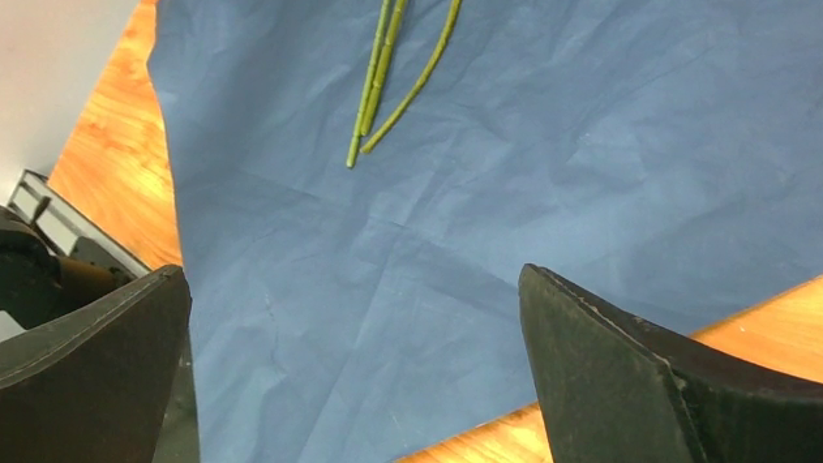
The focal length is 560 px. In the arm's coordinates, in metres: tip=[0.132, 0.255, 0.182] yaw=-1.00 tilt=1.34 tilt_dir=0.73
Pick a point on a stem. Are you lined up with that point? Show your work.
Stem: pixel (407, 101)
Where the gripper would land if lowered vertically: (539, 361)
Gap right in the picture: about -0.063 m
Gap up in the picture: about 0.177 m
Picture right, in the arm's axes = (cos(yaw), sin(yaw)) = (cos(-1.00), sin(-1.00)) = (0.540, -0.841)
Picture up, in the arm's axes = (-sin(yaw), cos(yaw)) = (0.841, 0.540)
Move = gap right * picture right + gap up * picture up = -0.063 * (0.540, -0.841) + 0.177 * (0.841, 0.540) = (0.115, 0.149) m
New position = tip + move = (0.132, 0.255) + (0.115, 0.149) = (0.247, 0.404) m
Length of the move = sqrt(0.115^2 + 0.149^2) = 0.188 m
Lined up (within 0.02 m)? 0.188 >= 0.02, so no
